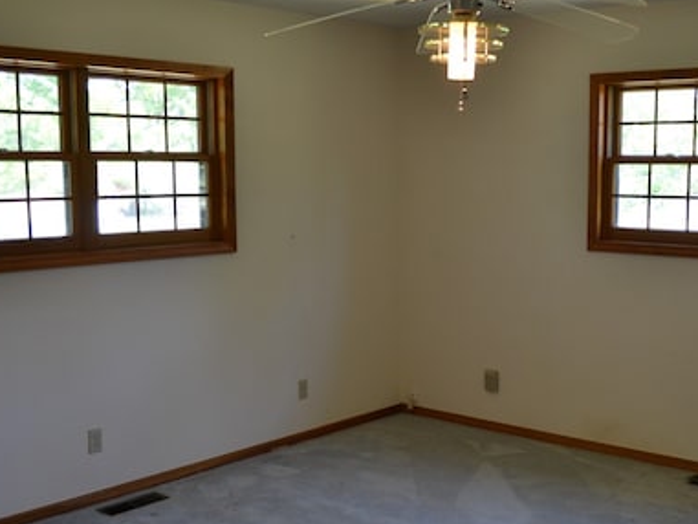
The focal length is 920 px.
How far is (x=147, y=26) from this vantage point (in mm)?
4747

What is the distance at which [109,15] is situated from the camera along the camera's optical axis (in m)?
4.59

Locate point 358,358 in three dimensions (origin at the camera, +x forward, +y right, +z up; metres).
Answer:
(5.96, 0.06, -0.62)

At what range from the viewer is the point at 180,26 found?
488 cm

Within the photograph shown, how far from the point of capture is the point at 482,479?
4.82 m

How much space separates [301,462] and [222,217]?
1.43m

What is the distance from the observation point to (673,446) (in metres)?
4.94

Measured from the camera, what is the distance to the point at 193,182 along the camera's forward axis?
202 inches

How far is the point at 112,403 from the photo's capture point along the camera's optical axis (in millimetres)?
4725

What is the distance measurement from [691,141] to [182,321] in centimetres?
291

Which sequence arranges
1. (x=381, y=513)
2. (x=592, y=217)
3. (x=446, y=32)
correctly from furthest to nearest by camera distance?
(x=592, y=217), (x=381, y=513), (x=446, y=32)

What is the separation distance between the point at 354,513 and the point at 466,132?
2.51 meters

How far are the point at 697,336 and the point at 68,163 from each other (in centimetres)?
332

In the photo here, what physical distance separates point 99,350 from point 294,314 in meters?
1.27

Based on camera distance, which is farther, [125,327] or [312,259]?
[312,259]

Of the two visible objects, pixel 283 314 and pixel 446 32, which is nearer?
pixel 446 32

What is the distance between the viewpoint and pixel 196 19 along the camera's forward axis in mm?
4945

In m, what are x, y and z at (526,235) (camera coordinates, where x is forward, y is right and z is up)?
(5.48, 1.07, 0.16)

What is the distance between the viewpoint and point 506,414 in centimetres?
568

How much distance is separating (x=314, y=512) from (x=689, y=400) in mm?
2125

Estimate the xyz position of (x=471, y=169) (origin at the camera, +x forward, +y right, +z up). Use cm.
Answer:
(570, 76, 58)

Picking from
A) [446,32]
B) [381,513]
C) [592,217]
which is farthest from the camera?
[592,217]

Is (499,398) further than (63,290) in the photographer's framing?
Yes
